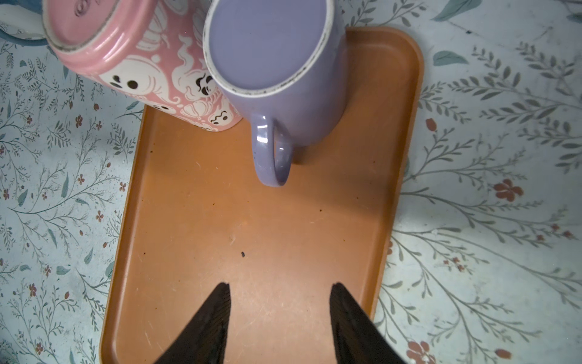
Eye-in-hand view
wrist camera: gripper needs up or down to point at the purple mug located at (283, 104)?
=> up
Tell me the sideways offset of the purple mug located at (283, 104) relative to the end effector. In metres, please. Leave out the unit. Positive means right.
=> +0.003
Project the fingertip-to-purple mug located at (283, 104) vector onto the approach axis: how long is it in metres? Leave out the unit.
=> 0.053
